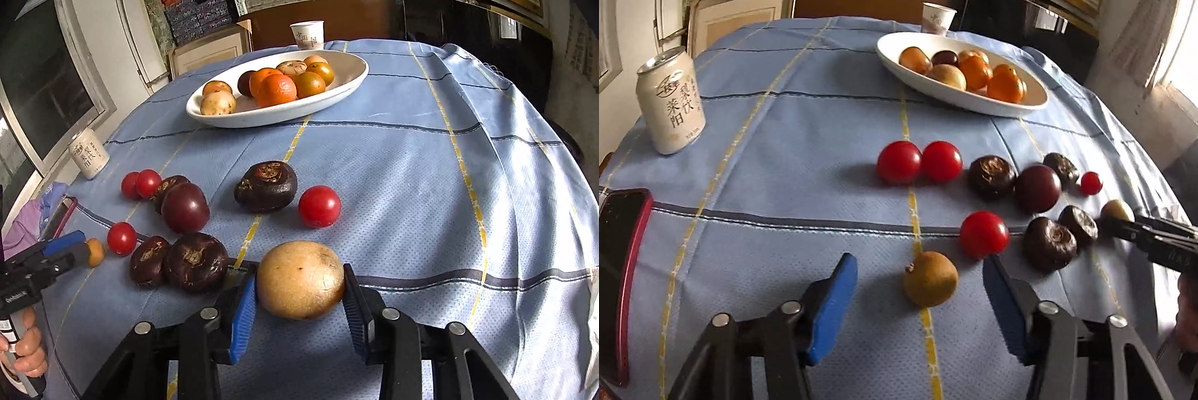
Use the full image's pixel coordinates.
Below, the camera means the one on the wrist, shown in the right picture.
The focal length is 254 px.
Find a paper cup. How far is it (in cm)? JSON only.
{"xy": [939, 18], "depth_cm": 43.0}
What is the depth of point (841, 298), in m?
0.092
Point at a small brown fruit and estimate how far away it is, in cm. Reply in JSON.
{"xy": [931, 279], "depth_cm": 11.9}
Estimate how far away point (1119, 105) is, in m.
1.172
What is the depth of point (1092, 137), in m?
0.351
